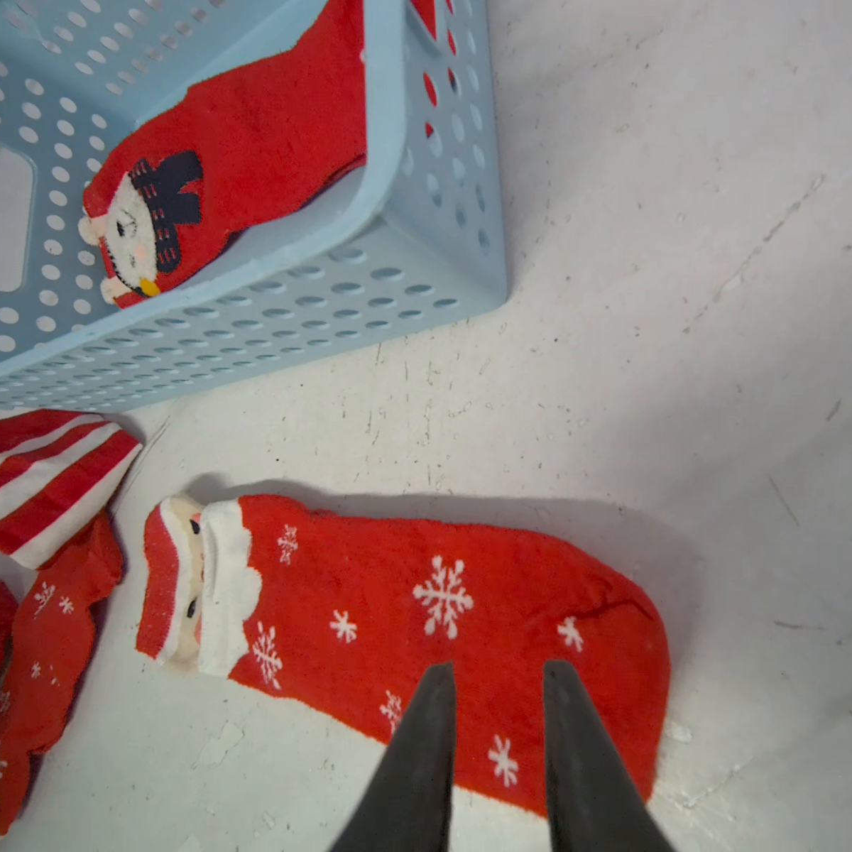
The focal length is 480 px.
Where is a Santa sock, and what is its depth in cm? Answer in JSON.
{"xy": [334, 605], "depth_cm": 19.0}
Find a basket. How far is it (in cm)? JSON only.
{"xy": [385, 261], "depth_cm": 12.9}
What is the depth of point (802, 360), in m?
0.135
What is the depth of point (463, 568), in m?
0.166
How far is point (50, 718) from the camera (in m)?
0.281
